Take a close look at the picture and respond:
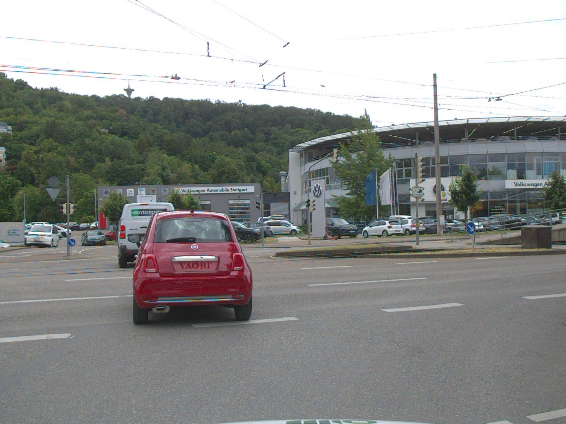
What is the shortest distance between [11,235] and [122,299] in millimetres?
50841

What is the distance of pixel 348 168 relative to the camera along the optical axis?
68.9 metres

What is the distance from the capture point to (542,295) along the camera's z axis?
408 inches

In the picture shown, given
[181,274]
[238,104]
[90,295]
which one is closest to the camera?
[181,274]

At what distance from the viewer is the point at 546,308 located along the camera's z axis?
905cm

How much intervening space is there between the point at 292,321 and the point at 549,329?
348cm

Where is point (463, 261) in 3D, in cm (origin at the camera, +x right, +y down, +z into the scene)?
(544, 143, 1707)

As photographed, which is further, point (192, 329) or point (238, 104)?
point (238, 104)

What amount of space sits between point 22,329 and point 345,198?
215ft

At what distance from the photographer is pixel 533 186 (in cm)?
6990

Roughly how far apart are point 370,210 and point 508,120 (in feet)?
66.4

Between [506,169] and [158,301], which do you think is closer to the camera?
[158,301]

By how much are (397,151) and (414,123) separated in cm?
410

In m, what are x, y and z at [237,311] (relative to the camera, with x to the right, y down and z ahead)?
(-0.60, 1.26, 7.56)

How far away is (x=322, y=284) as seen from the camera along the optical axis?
39.2ft

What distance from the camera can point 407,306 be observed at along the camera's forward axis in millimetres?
9203

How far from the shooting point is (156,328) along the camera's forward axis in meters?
7.51

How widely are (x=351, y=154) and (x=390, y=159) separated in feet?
33.0

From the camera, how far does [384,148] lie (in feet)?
252

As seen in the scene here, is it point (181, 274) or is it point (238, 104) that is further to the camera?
point (238, 104)

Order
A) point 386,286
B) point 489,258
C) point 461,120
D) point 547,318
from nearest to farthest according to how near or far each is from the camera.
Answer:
point 547,318, point 386,286, point 489,258, point 461,120

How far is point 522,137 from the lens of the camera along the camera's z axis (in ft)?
232

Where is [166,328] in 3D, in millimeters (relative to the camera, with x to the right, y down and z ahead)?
(-1542, 1461, 7610)
